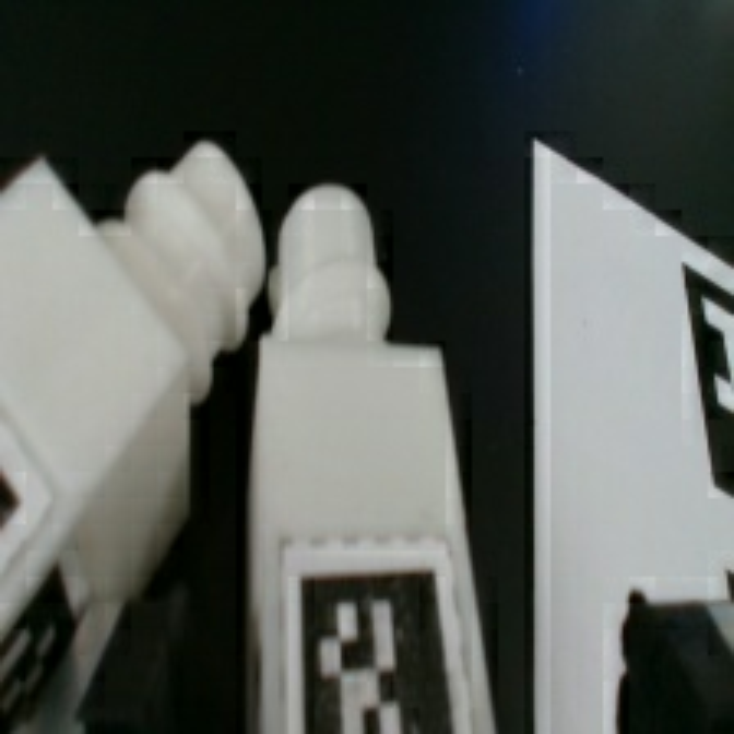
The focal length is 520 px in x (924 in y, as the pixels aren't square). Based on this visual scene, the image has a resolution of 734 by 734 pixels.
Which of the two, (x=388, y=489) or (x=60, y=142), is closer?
(x=388, y=489)

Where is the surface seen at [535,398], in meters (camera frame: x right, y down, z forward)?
(0.041, 0.005, 0.130)

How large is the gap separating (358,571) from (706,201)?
17.6 cm

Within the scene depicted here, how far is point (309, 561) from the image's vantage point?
0.064 meters

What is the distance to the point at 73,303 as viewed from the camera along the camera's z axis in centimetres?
7.4

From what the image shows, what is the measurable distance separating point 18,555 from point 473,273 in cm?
10.8

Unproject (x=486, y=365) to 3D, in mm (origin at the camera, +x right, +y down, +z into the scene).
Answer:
(29, 1, 130)

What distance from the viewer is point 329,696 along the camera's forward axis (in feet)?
0.193

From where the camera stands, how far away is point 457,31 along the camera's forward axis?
0.178 metres

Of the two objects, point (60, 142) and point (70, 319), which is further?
point (60, 142)

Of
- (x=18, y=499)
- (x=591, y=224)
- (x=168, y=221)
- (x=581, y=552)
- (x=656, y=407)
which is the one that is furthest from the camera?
(x=591, y=224)

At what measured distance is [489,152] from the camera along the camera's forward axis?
0.160 m

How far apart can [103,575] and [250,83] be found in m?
0.090

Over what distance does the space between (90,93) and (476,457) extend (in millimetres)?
105

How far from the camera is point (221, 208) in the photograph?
0.304 ft

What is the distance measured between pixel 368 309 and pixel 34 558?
0.052m

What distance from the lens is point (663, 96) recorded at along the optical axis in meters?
0.203

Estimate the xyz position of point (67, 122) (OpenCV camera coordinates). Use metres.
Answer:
(-0.071, -0.031, 0.121)

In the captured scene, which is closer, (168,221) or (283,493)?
(283,493)

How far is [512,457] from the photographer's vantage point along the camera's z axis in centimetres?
12.2

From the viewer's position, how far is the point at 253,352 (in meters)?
0.113

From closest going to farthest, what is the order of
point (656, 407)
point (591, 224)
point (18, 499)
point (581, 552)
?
1. point (18, 499)
2. point (581, 552)
3. point (656, 407)
4. point (591, 224)

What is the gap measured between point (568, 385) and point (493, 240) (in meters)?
0.031
